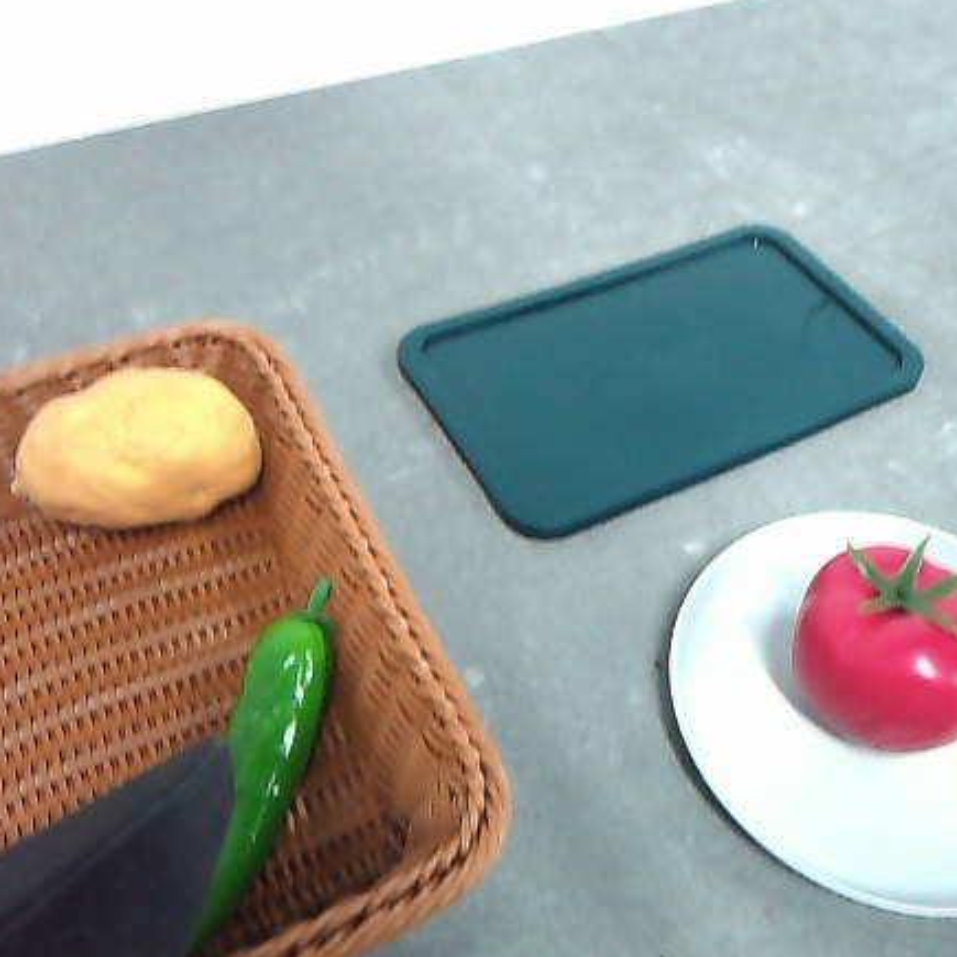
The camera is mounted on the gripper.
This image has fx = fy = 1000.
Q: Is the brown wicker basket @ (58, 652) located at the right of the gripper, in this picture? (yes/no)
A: no
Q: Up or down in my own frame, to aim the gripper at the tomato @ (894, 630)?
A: down
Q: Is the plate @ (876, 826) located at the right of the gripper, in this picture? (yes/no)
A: yes
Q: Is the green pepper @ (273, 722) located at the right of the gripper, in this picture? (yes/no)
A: no
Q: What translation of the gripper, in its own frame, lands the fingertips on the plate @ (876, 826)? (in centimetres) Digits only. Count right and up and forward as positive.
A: (10.6, -18.1, 22.4)
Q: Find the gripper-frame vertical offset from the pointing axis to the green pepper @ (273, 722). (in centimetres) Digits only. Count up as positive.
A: -12.4
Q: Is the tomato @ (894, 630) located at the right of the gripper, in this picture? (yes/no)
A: yes
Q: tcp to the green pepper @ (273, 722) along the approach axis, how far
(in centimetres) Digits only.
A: 20.9
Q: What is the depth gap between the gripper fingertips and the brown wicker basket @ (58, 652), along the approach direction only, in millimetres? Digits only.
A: 257
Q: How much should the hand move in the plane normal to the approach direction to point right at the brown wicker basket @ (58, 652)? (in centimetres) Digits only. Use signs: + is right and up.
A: (-22.2, -12.1)
